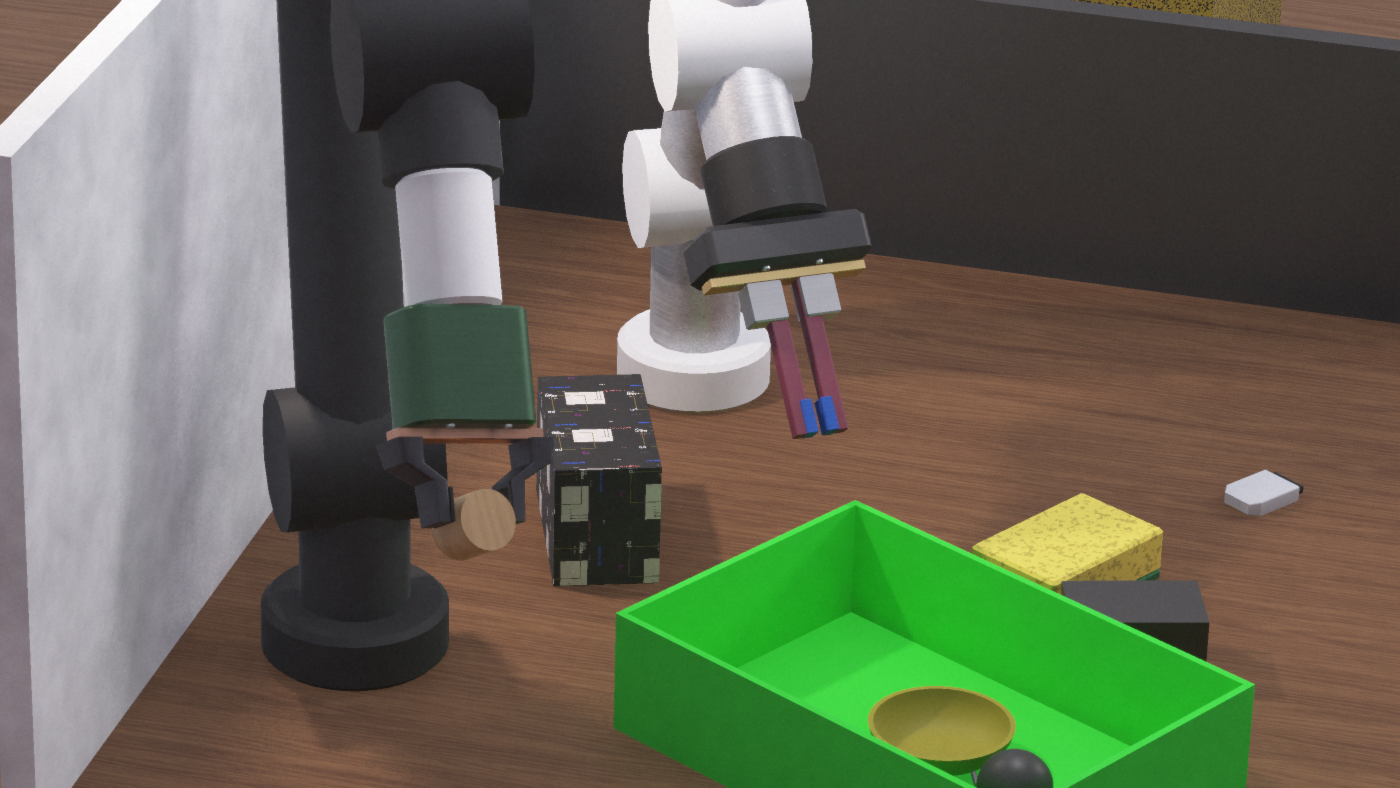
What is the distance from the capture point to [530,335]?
10.900 feet

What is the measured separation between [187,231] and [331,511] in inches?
7.07

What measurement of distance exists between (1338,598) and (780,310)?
385 mm

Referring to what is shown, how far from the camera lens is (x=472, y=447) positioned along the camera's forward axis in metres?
3.175

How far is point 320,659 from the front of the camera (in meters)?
2.885

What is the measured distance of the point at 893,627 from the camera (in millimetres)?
2967

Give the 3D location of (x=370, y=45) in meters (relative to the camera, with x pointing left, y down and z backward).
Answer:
(0.169, -0.179, -2.579)

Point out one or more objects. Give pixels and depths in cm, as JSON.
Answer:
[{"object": "box", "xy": [599, 480], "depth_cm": 298.5}, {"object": "bowl", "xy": [943, 726], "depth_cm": 285.5}]

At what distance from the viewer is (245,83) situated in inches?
115.20

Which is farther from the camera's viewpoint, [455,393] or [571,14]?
[571,14]

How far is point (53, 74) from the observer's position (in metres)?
2.664

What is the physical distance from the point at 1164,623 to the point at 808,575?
0.211 meters

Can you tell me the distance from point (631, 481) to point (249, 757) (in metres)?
0.307

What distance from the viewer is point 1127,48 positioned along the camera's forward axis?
3.368 meters

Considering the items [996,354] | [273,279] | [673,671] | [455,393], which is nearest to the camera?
[455,393]

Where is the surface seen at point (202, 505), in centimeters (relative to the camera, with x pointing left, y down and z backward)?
(29.3, 6.6, -295.5)

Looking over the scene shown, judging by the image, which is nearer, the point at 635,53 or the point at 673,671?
the point at 673,671

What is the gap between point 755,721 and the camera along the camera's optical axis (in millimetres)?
2776
